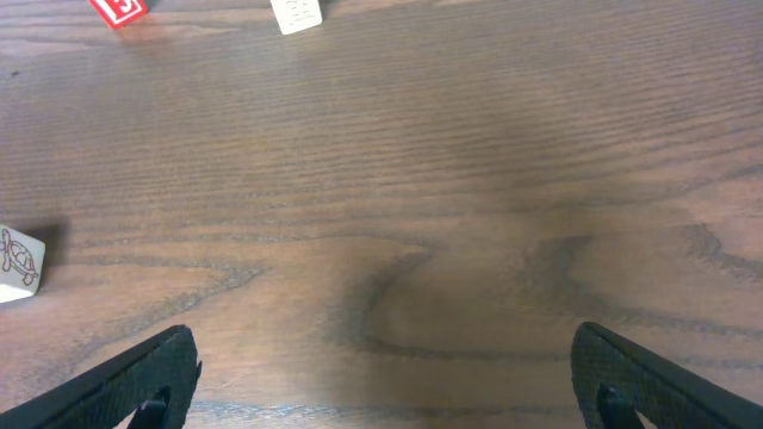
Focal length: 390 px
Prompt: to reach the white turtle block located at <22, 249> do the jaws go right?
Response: Nope.

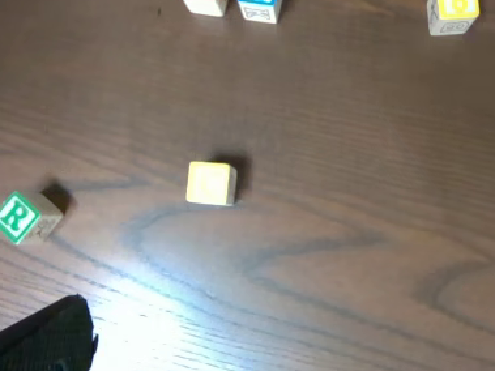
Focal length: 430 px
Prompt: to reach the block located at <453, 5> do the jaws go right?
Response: Yep.

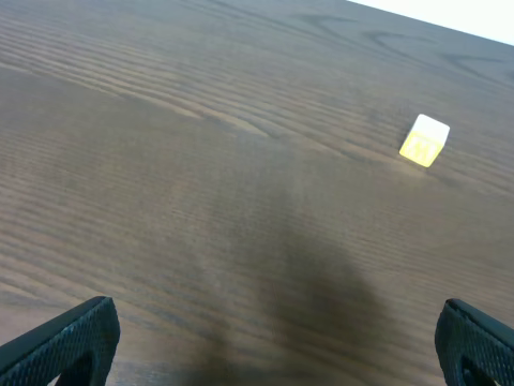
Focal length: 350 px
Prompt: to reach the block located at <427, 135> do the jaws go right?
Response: Yep.

